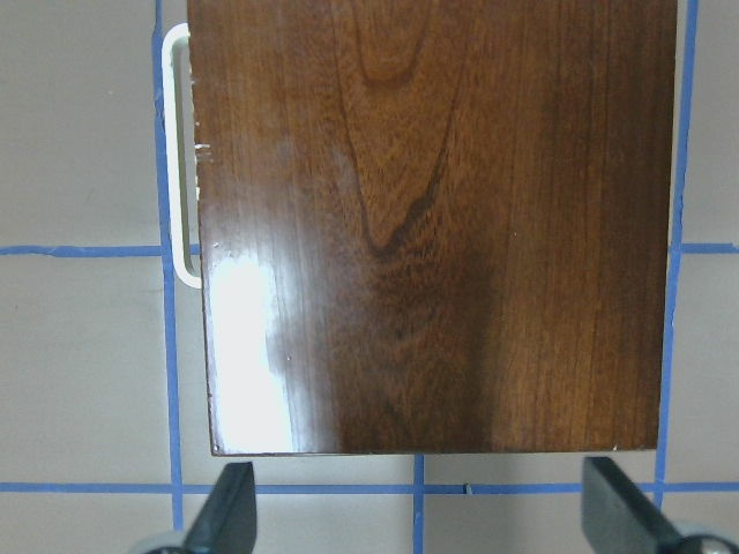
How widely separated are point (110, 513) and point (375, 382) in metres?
0.40

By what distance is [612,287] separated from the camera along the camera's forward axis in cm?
29.8

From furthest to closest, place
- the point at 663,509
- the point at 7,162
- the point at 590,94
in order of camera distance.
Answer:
the point at 663,509 → the point at 7,162 → the point at 590,94

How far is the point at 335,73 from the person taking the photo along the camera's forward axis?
28.5 centimetres

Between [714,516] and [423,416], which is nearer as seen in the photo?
[423,416]

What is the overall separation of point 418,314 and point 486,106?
0.12 m

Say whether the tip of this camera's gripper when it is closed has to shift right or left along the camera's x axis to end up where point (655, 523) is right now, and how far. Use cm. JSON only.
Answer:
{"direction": "right", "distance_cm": 4.6}

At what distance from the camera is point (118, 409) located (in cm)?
52.6

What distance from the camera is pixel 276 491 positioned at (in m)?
0.54

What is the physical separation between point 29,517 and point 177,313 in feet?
0.86

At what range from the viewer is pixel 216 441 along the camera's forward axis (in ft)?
1.01

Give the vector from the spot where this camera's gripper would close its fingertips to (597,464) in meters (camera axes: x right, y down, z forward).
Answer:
(0.045, -0.010, -0.023)

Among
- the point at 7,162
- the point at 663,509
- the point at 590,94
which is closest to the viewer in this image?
the point at 590,94

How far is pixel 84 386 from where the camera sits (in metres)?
0.52

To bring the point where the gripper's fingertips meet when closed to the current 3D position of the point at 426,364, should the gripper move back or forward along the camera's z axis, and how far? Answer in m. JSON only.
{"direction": "forward", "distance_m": 0.143}

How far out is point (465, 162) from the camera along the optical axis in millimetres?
291

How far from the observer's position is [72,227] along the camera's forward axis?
0.51 meters

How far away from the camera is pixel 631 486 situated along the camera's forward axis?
0.415 ft

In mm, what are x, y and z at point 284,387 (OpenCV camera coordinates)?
(-50, 61, 304)

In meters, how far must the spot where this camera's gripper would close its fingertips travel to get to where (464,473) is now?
0.41

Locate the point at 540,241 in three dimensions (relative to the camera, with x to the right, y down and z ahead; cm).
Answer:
(9.3, -2.1, 29.6)

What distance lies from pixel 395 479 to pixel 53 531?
351 millimetres

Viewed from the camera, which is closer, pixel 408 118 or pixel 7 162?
pixel 408 118

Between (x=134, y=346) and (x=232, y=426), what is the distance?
10.29 inches

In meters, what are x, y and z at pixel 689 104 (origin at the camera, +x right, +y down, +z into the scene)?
(0.293, -0.161, 0.492)

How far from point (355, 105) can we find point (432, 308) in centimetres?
11.8

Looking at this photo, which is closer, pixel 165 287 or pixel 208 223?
pixel 208 223
